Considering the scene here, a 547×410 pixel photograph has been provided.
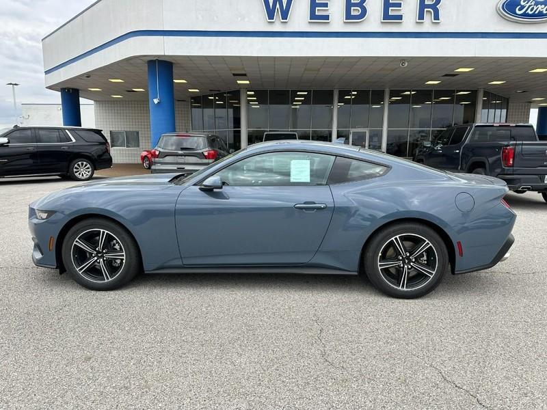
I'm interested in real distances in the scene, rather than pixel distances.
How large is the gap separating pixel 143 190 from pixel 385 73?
1579 cm

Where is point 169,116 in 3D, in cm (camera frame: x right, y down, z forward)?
(-421, -357, 1515)

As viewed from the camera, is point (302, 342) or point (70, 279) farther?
point (70, 279)

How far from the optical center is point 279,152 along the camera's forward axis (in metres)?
3.73

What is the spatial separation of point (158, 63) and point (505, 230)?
46.7 feet

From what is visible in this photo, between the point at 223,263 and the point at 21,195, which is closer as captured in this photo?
the point at 223,263

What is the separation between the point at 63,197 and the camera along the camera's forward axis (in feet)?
11.9

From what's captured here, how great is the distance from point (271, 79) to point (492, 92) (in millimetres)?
14236

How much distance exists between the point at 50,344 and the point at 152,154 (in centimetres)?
788

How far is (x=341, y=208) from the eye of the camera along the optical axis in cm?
345

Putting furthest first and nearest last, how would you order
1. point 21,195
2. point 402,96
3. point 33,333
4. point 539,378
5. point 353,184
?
point 402,96
point 21,195
point 353,184
point 33,333
point 539,378

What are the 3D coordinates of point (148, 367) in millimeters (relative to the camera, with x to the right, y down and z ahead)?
(-823, 1070, 2463)

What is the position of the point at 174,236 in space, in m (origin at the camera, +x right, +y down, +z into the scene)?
(-0.94, 0.30, 3.53)

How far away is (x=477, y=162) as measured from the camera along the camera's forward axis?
28.6 feet

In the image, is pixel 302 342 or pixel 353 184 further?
pixel 353 184

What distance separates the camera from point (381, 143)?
2206cm

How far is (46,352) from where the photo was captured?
8.67ft

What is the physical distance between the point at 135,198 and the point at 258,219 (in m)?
1.19

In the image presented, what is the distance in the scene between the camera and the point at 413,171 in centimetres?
366

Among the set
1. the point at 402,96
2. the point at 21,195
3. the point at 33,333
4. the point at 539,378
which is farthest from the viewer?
the point at 402,96

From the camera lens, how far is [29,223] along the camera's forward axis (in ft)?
12.3

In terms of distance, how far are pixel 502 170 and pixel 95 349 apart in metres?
8.21

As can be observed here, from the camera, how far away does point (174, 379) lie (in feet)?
7.69
